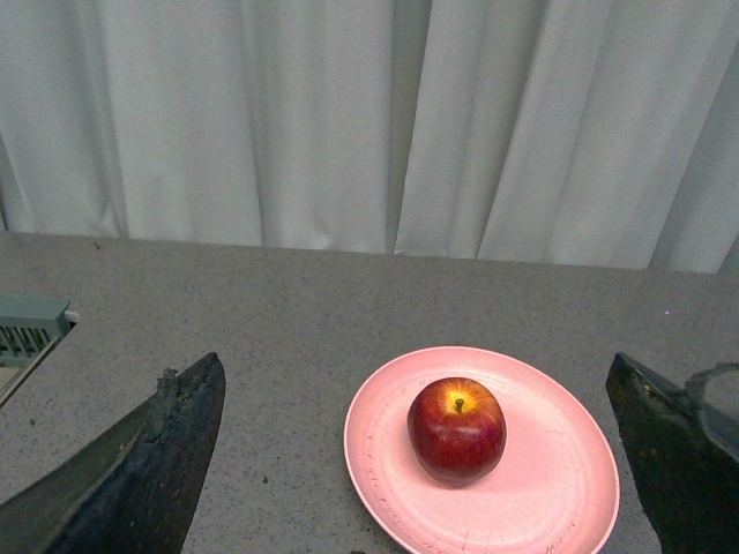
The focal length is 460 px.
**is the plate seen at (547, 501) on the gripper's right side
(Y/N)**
Y

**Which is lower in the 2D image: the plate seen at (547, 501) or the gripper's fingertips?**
the plate seen at (547, 501)

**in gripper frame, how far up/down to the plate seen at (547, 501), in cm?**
27.0 cm down

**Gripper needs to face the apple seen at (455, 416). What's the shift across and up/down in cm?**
5.6 cm to the right / 19.6 cm down

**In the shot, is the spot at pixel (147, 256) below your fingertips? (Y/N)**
N

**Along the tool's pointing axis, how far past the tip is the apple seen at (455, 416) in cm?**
about 17.5 cm

